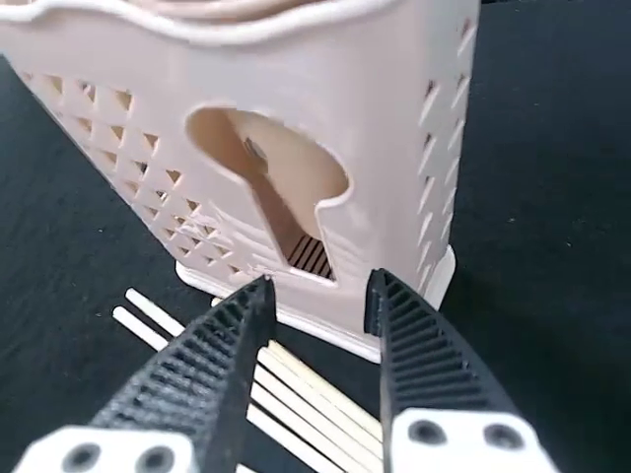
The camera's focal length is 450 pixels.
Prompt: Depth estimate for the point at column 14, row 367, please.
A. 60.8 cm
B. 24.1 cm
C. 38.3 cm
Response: B

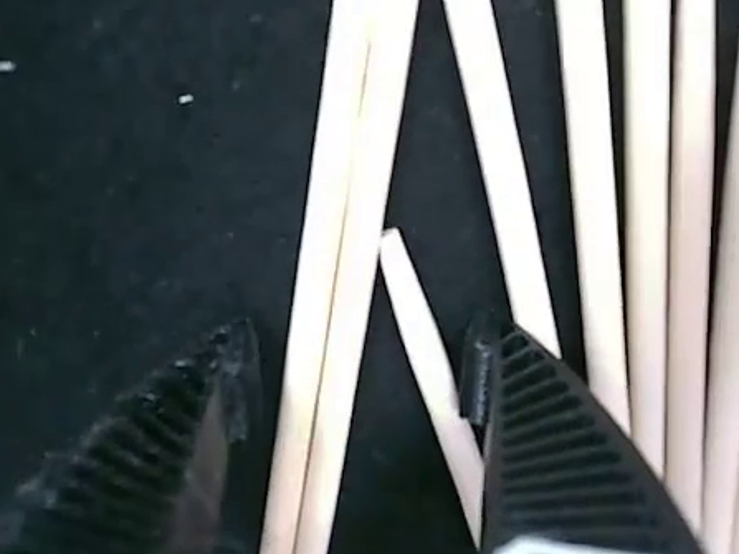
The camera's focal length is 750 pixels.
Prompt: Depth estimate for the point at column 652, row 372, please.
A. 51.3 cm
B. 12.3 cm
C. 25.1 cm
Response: B

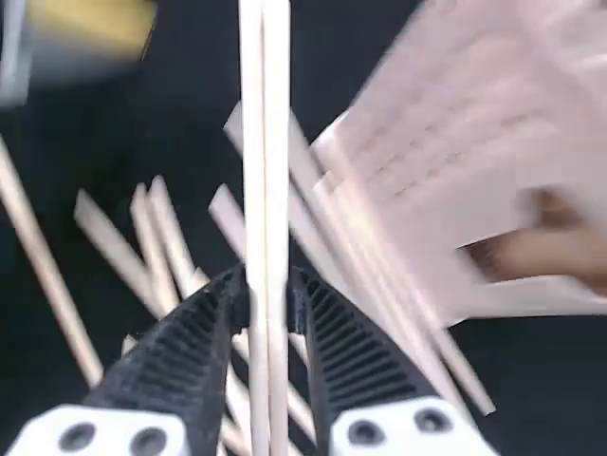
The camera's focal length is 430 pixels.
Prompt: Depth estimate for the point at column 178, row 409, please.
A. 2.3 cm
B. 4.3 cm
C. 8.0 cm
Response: C

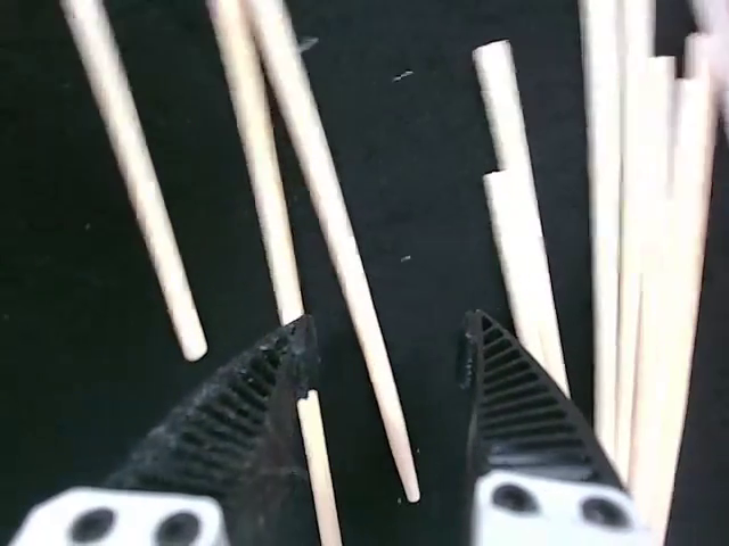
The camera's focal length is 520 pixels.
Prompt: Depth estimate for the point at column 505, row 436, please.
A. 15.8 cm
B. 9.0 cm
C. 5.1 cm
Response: B

